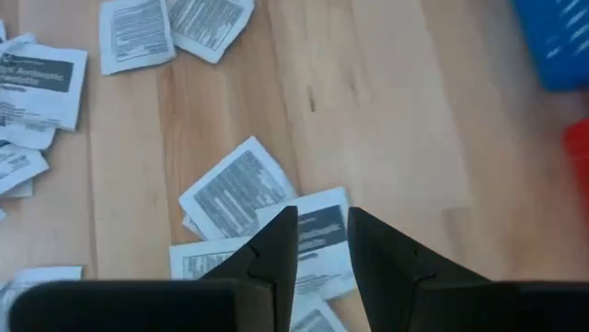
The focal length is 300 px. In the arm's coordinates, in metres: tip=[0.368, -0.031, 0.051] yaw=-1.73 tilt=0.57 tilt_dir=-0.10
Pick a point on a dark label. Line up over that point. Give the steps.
Dark label: pixel (28, 72)
Going straight down, the gripper lands at: (317, 222)
Gap right in the image ≈ -0.170 m
Gap up in the image ≈ 0.086 m
Image right, in the arm's axes = (cos(yaw), sin(yaw)) = (cos(-1.73), sin(-1.73)) = (-0.159, -0.987)
Image up, in the arm's axes = (-sin(yaw), cos(yaw)) = (0.987, -0.159)
Move = gap right × image right + gap up × image up = -0.170 × (-0.159, -0.987) + 0.086 × (0.987, -0.159) = (0.112, 0.154) m
Goal = tip + move = (0.368, -0.031) + (0.112, 0.154) = (0.480, 0.123) m
Length of the move = √(0.112² + 0.154²) = 0.190 m
Lined up before moving (within 0.02 m)? 0.190 ≥ 0.02, so no
